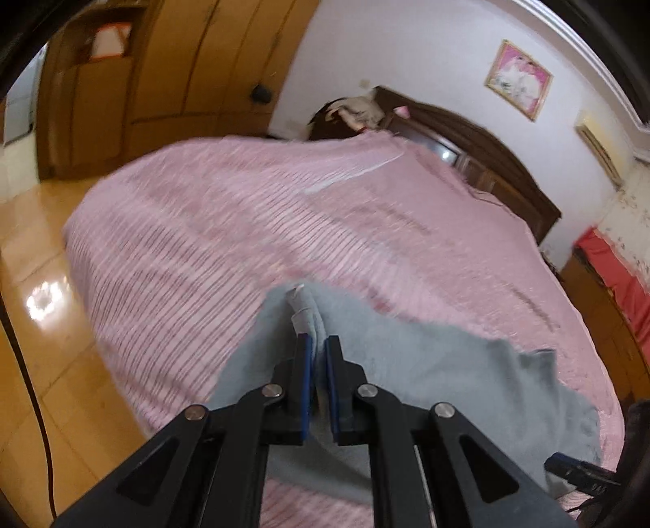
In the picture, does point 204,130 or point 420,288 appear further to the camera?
point 204,130

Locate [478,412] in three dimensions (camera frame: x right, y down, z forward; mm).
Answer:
(145, 120, 159)

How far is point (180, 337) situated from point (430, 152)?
74.55 inches

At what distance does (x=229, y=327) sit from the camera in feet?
0.547

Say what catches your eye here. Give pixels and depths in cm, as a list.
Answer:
- pants [406,365]: 18.0 cm

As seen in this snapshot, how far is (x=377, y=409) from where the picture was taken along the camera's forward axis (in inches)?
2.63

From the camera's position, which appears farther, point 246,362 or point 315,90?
point 315,90

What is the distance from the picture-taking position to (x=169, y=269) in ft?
0.570

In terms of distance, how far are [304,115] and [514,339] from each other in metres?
2.529

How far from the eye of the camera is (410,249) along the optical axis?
0.331 meters

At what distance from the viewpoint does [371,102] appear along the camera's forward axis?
5.827ft

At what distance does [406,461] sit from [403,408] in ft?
0.072

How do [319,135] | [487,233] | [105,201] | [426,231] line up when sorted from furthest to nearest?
1. [319,135]
2. [487,233]
3. [426,231]
4. [105,201]

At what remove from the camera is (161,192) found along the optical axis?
20.6 centimetres

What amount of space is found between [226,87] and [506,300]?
2136 mm

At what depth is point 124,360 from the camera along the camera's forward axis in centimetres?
14.2

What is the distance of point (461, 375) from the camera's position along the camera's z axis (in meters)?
0.188

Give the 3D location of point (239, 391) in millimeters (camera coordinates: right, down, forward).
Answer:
(-44, 68, 131)
